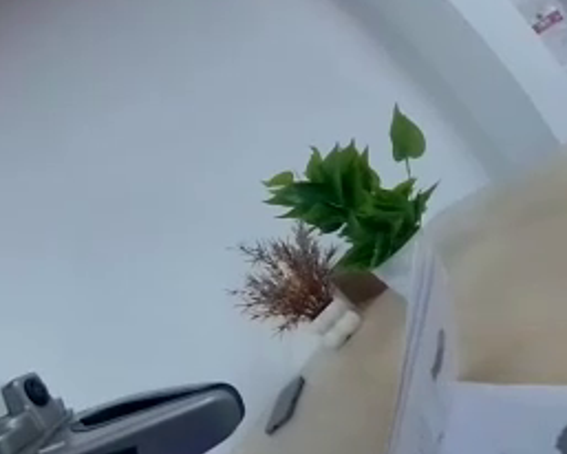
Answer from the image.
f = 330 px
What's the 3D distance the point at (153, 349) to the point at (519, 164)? 1461 millimeters or so.
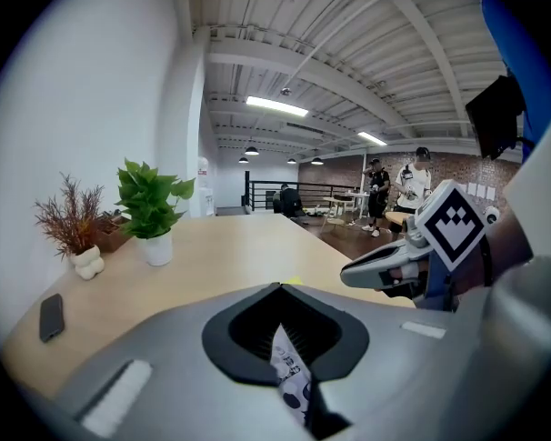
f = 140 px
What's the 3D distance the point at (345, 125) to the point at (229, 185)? 4632 millimeters or so.
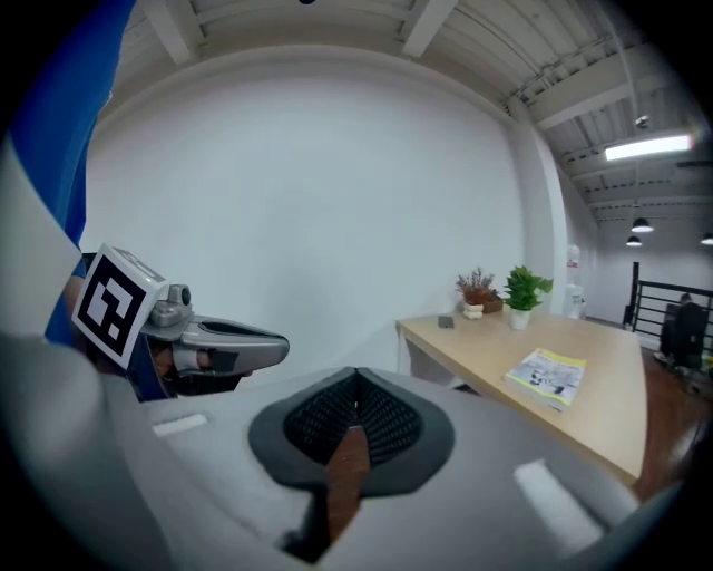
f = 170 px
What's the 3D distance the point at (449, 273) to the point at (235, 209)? 1244 millimeters or so.
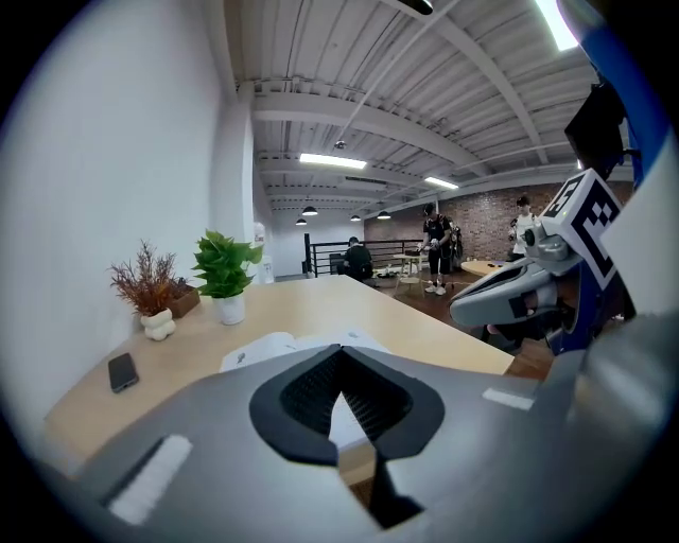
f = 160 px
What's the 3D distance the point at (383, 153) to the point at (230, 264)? 4001 millimeters or so.
